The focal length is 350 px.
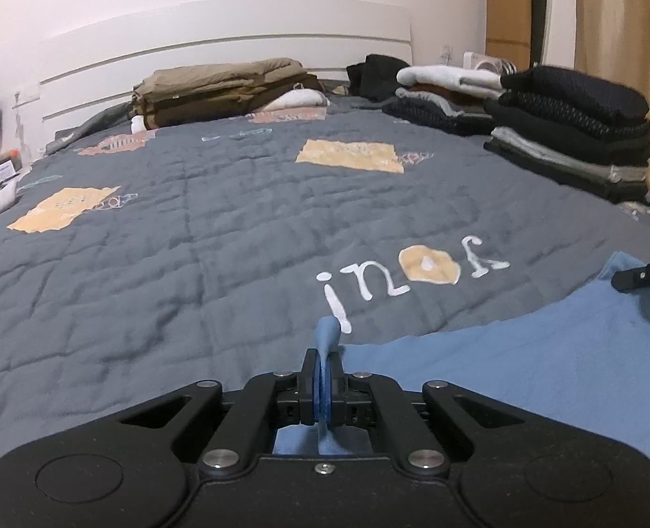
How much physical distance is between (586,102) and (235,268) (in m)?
0.620

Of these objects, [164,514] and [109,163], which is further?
[109,163]

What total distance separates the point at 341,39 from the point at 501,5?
935 mm

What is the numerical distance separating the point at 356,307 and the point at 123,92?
1.374 m

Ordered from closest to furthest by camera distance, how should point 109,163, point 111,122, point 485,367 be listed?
1. point 485,367
2. point 109,163
3. point 111,122

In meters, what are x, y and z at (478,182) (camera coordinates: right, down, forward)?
(0.244, -0.131, 0.512)

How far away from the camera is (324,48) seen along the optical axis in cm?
131.7

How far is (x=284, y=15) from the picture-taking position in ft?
3.906

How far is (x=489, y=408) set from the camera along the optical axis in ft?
0.259

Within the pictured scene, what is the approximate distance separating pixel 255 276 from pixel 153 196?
290 mm

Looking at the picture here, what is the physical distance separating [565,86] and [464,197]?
336mm

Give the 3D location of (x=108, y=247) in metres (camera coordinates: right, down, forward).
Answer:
(-0.243, -0.020, 0.341)

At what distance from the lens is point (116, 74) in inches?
41.45

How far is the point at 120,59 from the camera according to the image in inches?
40.71

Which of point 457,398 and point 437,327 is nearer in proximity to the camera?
point 457,398

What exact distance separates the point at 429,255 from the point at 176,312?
0.229m

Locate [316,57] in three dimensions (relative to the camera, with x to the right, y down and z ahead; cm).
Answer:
(-3.7, -88.7, 132.5)

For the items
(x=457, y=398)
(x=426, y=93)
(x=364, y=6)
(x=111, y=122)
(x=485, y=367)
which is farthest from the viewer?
(x=364, y=6)

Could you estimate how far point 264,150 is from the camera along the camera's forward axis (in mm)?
660

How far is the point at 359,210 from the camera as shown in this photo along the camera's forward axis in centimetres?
41.0

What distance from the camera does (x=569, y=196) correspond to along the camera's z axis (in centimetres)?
47.2

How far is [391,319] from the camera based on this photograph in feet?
0.812

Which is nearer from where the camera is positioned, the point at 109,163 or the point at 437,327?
the point at 437,327
